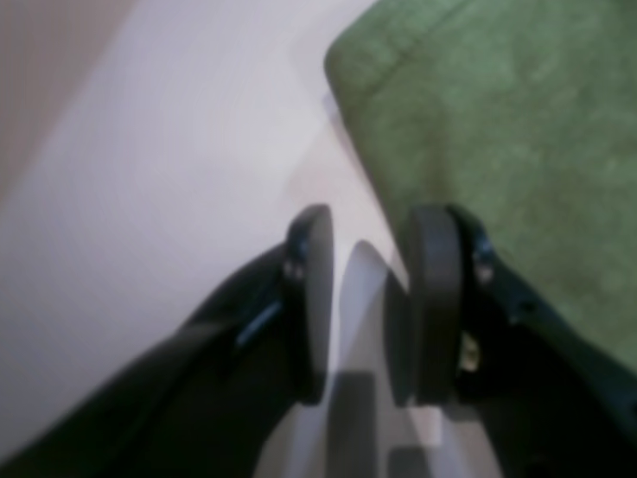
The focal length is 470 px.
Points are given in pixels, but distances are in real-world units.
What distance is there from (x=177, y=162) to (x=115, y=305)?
4.7 centimetres

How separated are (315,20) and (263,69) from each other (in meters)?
0.020

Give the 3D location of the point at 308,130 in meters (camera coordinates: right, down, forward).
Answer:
(-0.002, -0.030, 0.132)

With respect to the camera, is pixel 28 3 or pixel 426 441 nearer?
pixel 426 441

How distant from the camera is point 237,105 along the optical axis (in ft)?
0.471

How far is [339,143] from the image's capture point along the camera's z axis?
0.417ft

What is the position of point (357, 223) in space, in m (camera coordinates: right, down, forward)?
(0.010, -0.004, 0.122)

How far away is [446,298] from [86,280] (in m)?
0.118

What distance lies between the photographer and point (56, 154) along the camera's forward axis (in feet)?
0.563

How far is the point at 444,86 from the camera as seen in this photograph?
0.404 ft

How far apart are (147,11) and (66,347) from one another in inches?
4.37

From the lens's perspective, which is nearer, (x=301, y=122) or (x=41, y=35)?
(x=301, y=122)

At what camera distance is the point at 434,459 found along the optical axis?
103mm

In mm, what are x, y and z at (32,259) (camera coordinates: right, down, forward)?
(-93, 7, 167)

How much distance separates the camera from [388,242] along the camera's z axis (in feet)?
0.386

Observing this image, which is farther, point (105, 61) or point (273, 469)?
point (105, 61)

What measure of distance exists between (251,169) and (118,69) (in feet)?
0.216

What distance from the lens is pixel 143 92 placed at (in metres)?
0.160

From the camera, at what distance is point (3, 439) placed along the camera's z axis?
158 millimetres

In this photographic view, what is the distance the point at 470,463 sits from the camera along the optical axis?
100mm
